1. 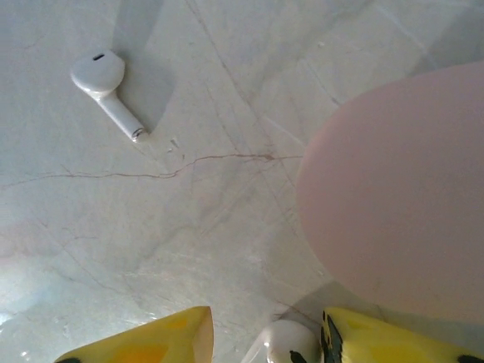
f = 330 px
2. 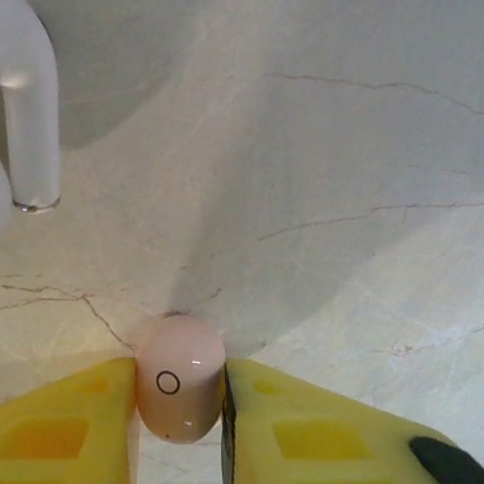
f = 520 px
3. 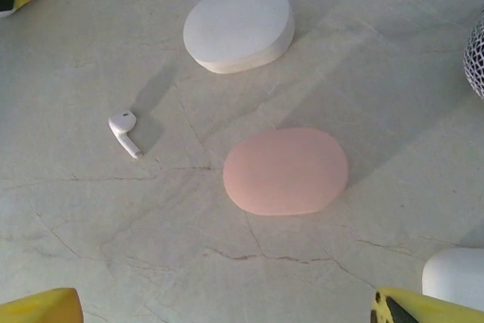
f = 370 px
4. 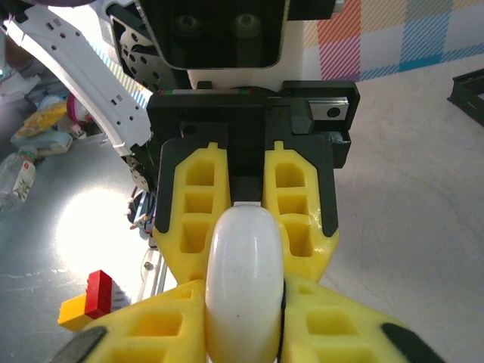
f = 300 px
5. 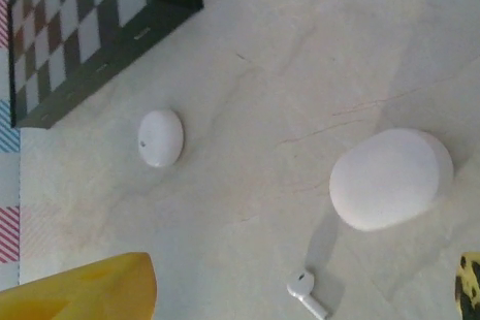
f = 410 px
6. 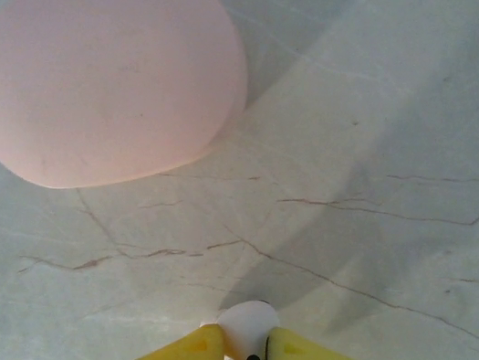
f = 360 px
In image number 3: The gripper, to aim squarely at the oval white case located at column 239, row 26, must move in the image up.
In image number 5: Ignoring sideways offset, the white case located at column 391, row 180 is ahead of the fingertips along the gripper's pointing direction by 0.08 m.
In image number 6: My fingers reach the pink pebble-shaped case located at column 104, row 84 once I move 0.03 m to the left, 0.06 m up and 0.01 m forward.
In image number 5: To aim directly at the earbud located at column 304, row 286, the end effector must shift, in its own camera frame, down.
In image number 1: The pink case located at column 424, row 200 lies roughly 0.06 m from the fingertips.
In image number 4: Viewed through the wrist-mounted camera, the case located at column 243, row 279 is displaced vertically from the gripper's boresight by 0.02 m up.
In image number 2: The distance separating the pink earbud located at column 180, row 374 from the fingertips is 0.01 m.
